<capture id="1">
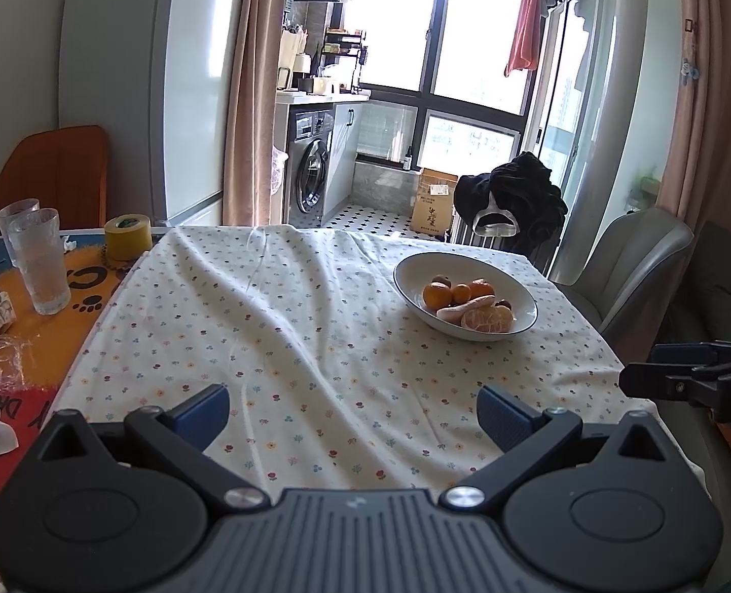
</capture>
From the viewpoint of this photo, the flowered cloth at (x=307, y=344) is 41 cm away.
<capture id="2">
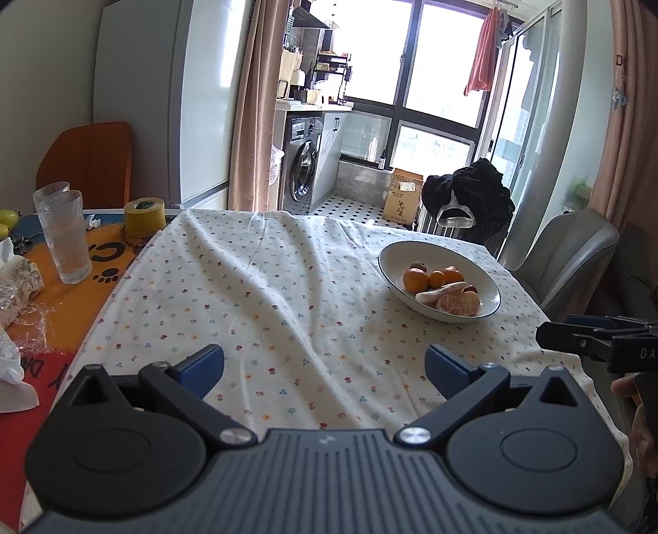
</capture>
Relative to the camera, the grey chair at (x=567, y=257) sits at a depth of 96 cm.
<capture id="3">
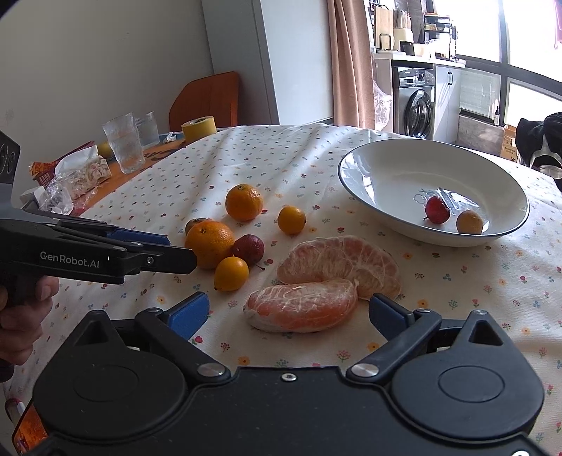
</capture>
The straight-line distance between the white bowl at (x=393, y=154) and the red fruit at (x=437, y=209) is 12 cm.
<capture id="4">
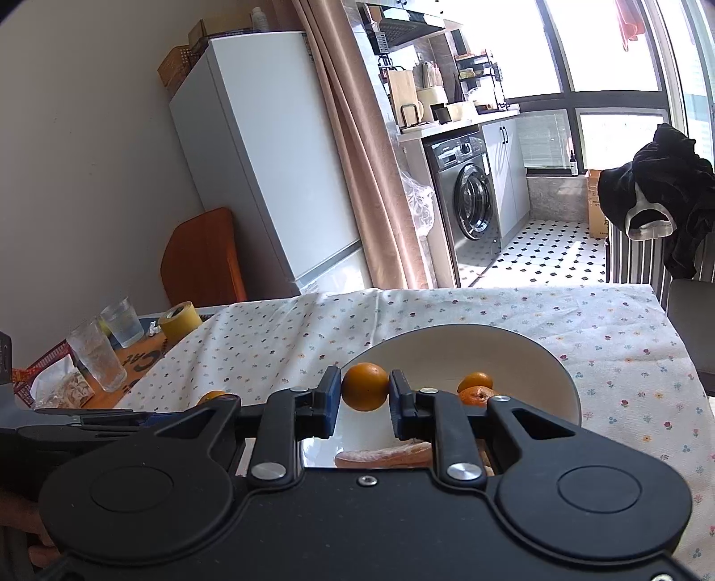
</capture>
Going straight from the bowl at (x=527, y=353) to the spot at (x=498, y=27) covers 281 cm.
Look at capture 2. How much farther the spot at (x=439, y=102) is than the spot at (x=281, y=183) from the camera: 58 cm.
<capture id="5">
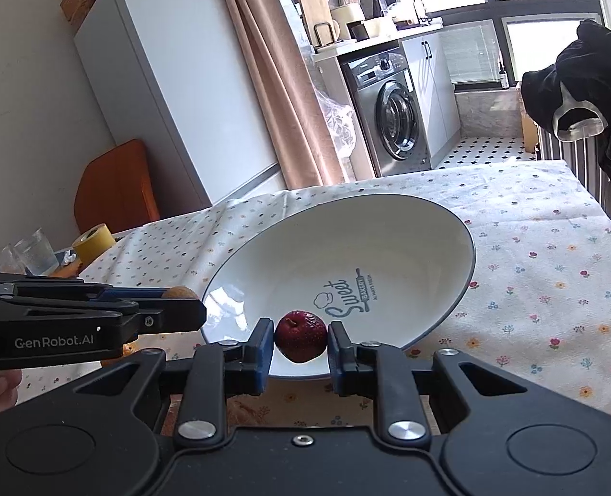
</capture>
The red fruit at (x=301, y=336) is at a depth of 13 cm.
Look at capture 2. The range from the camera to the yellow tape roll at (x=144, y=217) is 46 cm.
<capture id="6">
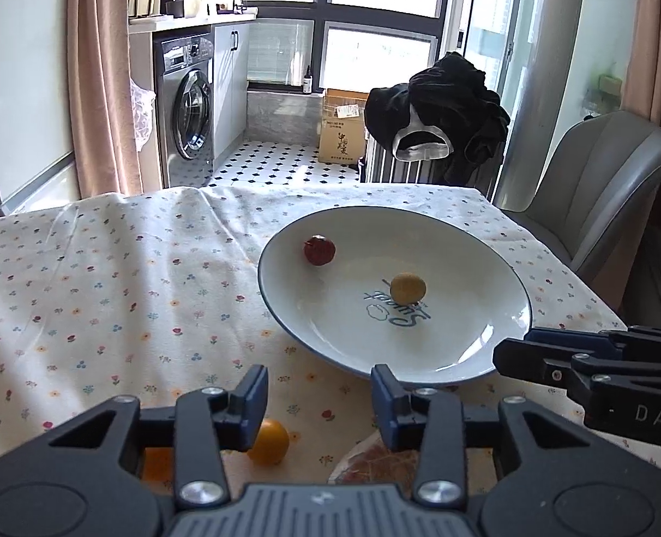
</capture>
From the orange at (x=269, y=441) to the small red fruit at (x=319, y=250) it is 17 cm.
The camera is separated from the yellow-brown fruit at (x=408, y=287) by 31 cm.
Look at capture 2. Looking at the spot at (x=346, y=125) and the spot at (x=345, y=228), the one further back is the spot at (x=346, y=125).
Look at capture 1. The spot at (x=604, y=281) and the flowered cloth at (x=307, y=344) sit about 126 cm from each other.
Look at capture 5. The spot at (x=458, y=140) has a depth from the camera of 243 cm.
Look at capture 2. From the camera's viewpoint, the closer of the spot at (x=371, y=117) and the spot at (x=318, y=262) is the spot at (x=318, y=262).
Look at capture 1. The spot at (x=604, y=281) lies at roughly 121 cm from the camera.
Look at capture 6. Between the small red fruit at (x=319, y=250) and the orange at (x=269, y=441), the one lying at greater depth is the small red fruit.
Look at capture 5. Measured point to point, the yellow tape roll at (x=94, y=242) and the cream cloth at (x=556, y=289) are 66 cm apart.
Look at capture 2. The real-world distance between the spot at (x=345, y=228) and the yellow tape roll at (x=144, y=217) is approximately 39 cm.
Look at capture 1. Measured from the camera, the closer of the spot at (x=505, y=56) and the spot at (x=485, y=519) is the spot at (x=485, y=519).
